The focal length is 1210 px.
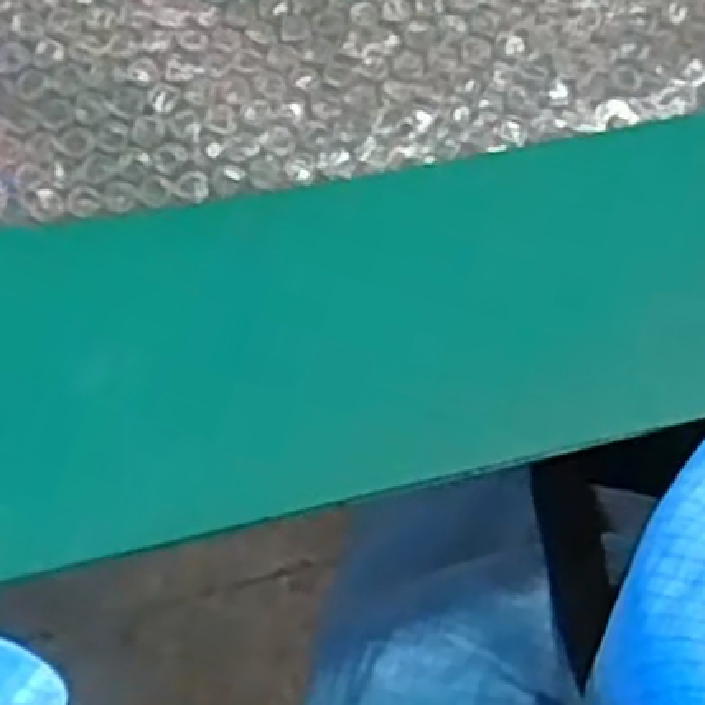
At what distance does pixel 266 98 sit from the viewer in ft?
1.259

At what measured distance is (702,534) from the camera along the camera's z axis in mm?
293

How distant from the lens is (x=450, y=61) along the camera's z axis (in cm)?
38.8

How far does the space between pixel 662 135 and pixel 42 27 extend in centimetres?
20.2

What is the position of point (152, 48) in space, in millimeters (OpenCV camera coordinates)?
(-65, -98, 386)

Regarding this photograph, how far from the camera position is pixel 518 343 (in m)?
0.368

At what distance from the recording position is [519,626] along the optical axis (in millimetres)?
493

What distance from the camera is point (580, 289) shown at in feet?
1.215

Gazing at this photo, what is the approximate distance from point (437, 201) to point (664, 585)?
0.142 m

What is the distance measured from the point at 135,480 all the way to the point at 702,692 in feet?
0.562

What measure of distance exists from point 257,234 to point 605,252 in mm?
108

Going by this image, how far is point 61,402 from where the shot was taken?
37.0 centimetres

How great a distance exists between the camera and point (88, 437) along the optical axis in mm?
366

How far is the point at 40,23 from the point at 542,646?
0.295 m

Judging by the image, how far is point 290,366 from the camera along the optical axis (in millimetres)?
368

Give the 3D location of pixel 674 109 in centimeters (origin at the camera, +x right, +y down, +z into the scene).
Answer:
(10.4, -7.8, 38.1)

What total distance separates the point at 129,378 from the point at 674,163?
181 millimetres

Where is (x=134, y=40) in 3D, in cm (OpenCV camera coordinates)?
(-7.1, -10.1, 38.6)
